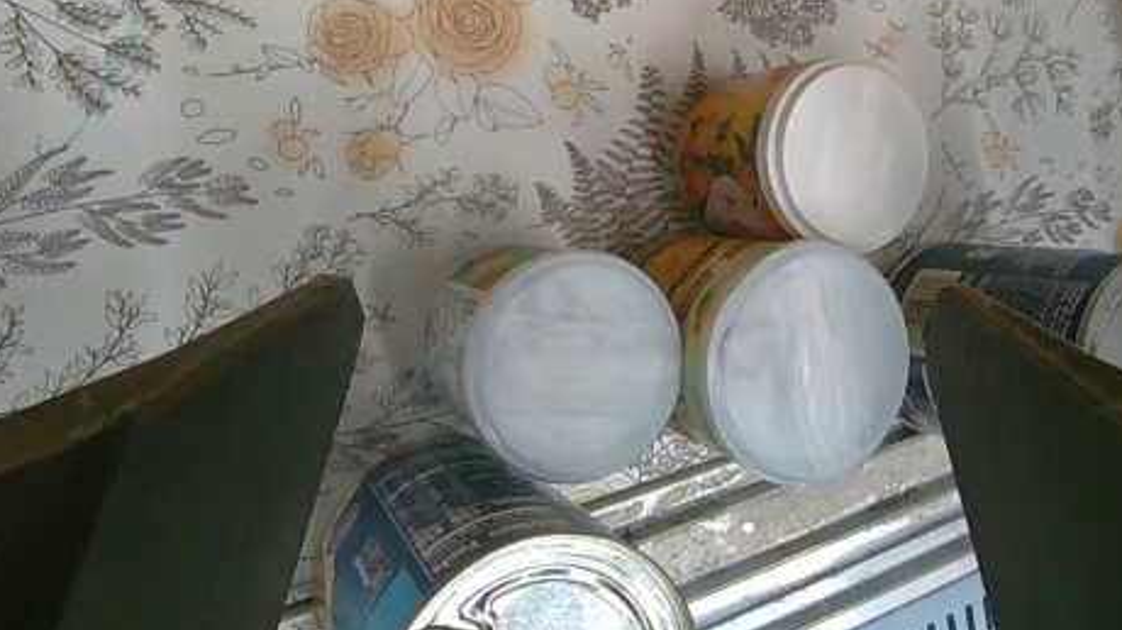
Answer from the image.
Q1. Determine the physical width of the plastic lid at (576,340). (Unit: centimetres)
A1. 6.4cm

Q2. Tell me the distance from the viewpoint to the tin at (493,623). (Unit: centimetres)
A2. 22.6cm

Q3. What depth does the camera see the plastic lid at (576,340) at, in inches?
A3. 10.9in

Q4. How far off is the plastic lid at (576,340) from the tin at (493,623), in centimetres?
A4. 8.0cm

